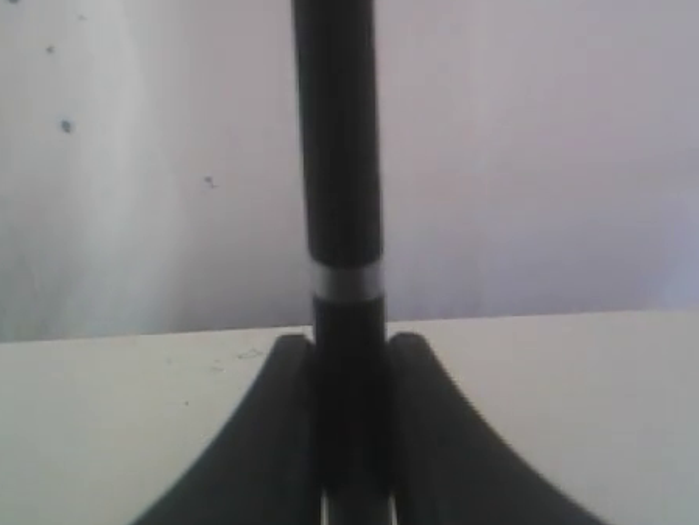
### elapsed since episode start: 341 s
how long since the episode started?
341 s

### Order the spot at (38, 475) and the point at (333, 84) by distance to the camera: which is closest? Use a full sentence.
The nearer to the camera, of the spot at (38, 475) and the point at (333, 84), is the point at (333, 84).

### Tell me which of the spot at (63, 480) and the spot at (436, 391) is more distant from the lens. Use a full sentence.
For the spot at (63, 480) versus the spot at (436, 391), the deeper object is the spot at (63, 480).

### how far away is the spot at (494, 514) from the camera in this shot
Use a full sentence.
Relative to the camera, the spot at (494, 514) sits at a depth of 7.3cm.

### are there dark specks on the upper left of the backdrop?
Yes, a few.

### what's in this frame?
A blurry dark rod with a light gray band runs vertically down the middle, with dark gripper fingers on either side, in front of a pale speckled backdrop and an off-white surface.

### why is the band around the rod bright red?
It isn't red, it's light gray.

